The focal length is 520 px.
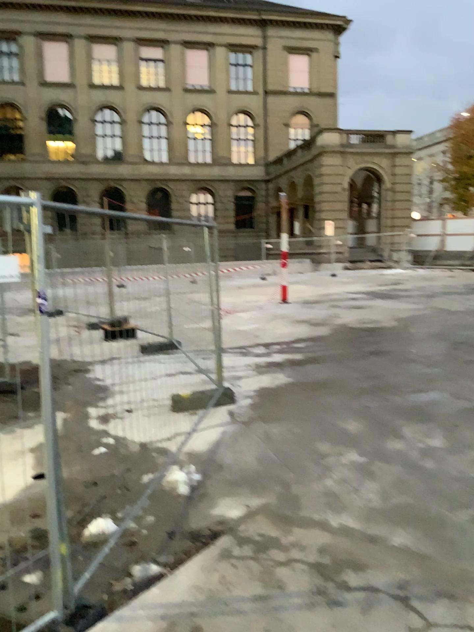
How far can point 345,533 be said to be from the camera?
10.2 feet

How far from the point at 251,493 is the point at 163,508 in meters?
0.63

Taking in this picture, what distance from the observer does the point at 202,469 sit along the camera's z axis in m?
4.21

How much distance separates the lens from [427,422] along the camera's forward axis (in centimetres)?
489

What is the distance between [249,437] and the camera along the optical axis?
15.7ft

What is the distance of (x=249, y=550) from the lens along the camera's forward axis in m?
2.98

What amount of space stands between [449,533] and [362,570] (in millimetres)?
698

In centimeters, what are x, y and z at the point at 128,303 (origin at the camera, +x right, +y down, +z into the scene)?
(-65, -3, 315)

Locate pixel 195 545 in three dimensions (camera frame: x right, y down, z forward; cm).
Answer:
(-24, 139, 308)

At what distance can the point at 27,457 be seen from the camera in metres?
4.72

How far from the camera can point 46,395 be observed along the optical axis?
221cm

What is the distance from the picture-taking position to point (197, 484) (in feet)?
13.0

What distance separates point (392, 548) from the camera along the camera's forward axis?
294cm

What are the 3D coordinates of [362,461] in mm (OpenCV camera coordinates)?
(1001, 1203, 4137)
